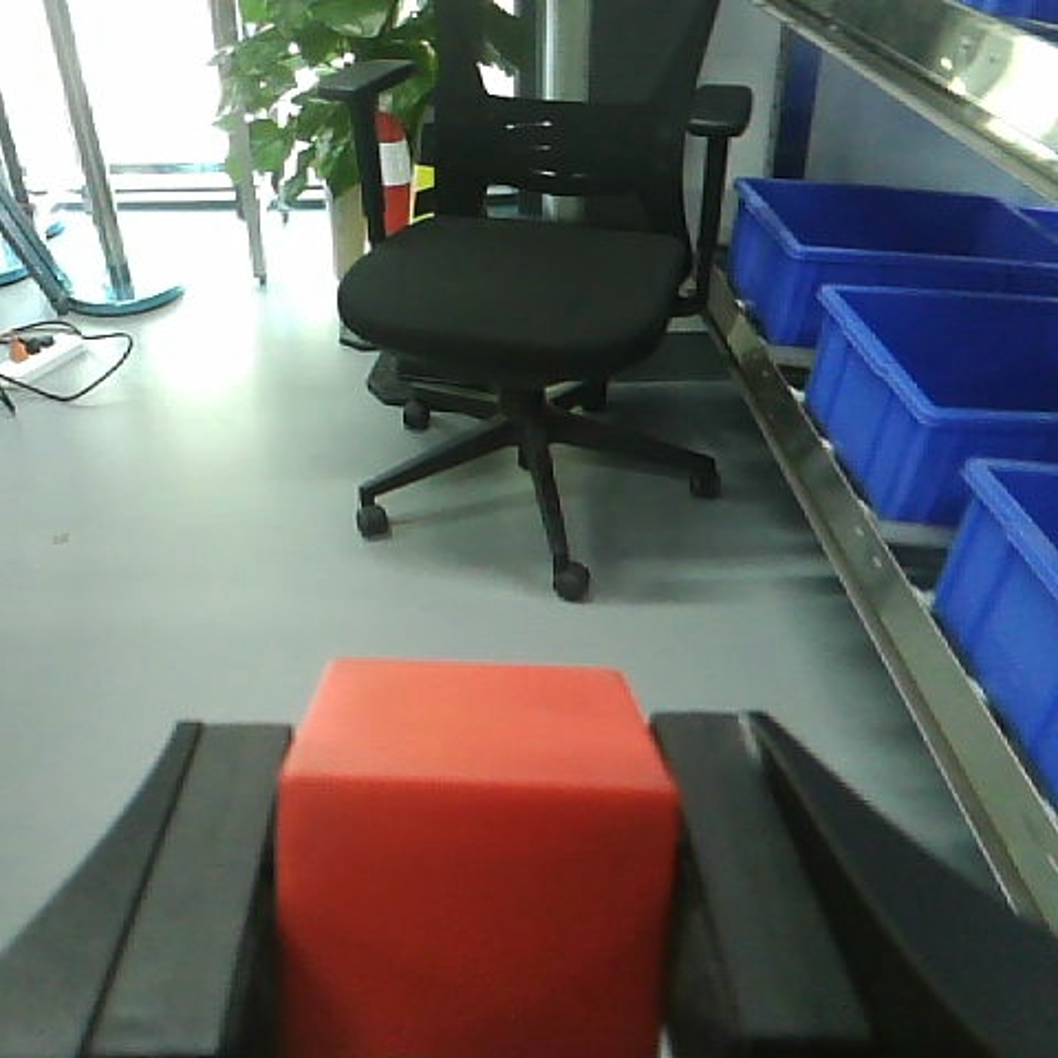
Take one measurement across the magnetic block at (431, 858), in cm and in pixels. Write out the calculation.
Real size ~ 3.2 cm
Opposite edges: (278, 858), (673, 858)
Apparent size = 673 - 278 = 395 px
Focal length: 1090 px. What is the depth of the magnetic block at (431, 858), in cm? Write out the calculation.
Distance from the camera = focal length * real size / apparent size = 1090 * 3.2 / 395 = 8.8 cm
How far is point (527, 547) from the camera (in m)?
1.767
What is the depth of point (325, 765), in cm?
8.7
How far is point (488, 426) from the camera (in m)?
1.828
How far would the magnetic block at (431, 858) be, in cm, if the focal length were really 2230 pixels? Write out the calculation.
Distance from the camera = focal length * real size / apparent size = 2230 * 3.2 / 395 = 18.1 cm
